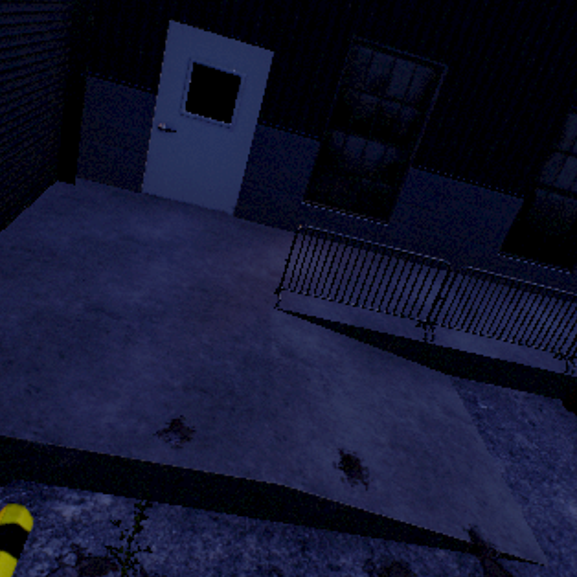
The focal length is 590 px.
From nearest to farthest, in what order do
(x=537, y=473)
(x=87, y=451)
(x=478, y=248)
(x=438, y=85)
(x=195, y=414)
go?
1. (x=87, y=451)
2. (x=195, y=414)
3. (x=537, y=473)
4. (x=438, y=85)
5. (x=478, y=248)

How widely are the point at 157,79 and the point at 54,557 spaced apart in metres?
6.91

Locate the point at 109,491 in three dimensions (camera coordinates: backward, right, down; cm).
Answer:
(-422, -133, 152)

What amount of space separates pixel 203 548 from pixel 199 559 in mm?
101

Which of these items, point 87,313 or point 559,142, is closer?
point 87,313

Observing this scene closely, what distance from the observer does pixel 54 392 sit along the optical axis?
4.52m

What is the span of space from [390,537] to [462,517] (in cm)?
75

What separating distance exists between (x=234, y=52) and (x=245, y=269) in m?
3.25

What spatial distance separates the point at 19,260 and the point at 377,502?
4467mm

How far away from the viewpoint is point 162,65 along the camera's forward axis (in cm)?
875

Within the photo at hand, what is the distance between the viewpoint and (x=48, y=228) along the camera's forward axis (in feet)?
23.8

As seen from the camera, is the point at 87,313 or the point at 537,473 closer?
the point at 87,313

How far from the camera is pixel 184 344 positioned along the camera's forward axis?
5700 mm

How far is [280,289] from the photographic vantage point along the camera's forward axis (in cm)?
714

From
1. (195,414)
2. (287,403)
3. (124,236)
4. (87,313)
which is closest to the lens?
(195,414)

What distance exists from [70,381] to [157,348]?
979 millimetres

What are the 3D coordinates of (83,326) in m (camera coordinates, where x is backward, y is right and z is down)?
(-5.49, -1.93, 0.38)

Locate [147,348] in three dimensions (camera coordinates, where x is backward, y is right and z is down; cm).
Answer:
(-546, -132, 59)

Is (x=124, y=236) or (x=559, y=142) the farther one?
(x=559, y=142)

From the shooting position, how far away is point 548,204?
10069mm

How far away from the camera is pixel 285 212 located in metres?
9.68

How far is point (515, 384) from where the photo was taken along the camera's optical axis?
25.3ft

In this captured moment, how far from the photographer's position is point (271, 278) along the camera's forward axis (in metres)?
7.81
